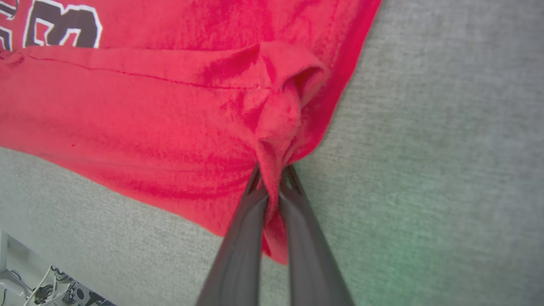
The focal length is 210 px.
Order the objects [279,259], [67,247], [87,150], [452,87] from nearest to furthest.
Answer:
[452,87] → [279,259] → [87,150] → [67,247]

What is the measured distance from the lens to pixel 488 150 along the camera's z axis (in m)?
0.070

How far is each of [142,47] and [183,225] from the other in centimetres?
9.5

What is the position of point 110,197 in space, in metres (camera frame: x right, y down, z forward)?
(-0.098, 0.029, 0.124)

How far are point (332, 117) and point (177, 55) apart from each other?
7.8 centimetres

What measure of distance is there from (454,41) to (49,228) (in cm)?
27.0

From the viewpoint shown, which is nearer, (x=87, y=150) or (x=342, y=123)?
(x=342, y=123)

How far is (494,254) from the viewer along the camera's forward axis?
7.3 cm

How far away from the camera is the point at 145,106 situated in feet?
0.351

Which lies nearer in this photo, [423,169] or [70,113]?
[423,169]

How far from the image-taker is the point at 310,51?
82 mm

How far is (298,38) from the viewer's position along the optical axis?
83mm

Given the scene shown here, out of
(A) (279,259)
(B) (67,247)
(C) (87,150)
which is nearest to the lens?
(A) (279,259)

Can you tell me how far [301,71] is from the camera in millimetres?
79

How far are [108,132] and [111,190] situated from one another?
0.036 metres

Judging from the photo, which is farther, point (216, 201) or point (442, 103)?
point (216, 201)

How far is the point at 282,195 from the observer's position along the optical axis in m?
0.079

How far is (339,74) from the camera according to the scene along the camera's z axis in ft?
0.266

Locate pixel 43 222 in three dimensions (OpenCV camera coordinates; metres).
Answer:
(-0.179, 0.058, 0.152)

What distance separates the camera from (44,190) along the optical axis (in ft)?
0.476

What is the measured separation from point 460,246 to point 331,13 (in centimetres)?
10.2

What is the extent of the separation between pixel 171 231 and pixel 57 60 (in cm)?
12.7

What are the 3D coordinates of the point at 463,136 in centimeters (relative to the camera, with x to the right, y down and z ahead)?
(6.9, -0.5, 7.2)
